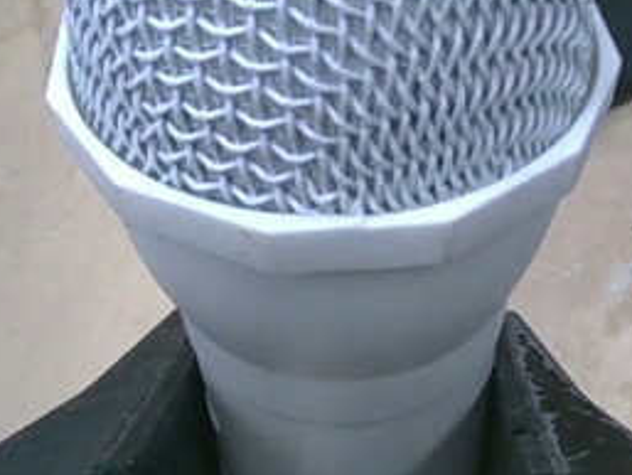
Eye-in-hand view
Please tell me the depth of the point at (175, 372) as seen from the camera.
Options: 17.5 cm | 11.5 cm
11.5 cm
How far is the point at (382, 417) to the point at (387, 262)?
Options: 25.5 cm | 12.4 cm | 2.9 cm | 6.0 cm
2.9 cm
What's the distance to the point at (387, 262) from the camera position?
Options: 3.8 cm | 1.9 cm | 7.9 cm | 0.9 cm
7.9 cm
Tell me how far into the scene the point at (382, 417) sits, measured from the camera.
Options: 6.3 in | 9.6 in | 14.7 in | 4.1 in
4.1 in
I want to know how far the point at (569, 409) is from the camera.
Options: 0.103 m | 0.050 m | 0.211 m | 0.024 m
0.103 m
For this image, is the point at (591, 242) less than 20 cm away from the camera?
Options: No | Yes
No
